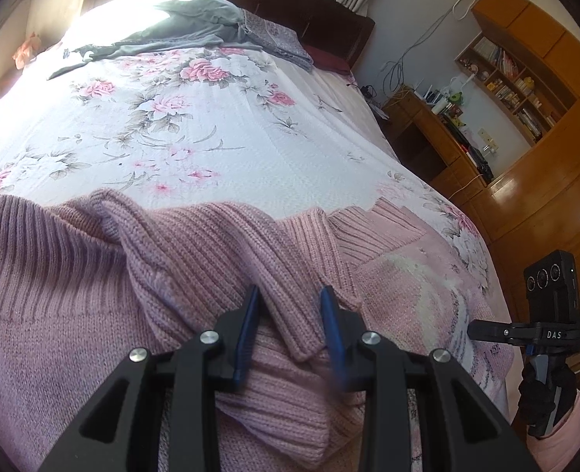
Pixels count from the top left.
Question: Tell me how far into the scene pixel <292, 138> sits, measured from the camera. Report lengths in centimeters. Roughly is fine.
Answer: It's about 50 cm away.

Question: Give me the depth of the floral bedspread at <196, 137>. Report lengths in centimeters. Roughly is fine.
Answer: About 39 cm.

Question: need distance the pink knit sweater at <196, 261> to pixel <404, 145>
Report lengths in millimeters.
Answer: Roughly 2399 mm.

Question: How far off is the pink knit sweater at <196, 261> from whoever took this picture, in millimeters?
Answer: 103 mm, roughly.

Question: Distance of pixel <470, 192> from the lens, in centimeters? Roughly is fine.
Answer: 141 cm or so.

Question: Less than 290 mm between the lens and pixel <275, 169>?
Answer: Nope.

